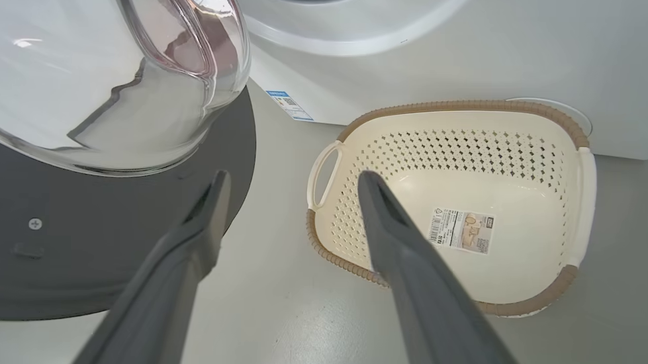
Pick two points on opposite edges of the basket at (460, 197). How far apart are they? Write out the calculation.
Real span ≈ 30.7 cm
Endpoints: (313, 166), (591, 225)
Span in the image = √((591 - 313)² + (225 - 166)²) = 284 px
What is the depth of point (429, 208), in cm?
52.1
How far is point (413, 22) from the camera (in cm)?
37.8
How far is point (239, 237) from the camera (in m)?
0.746
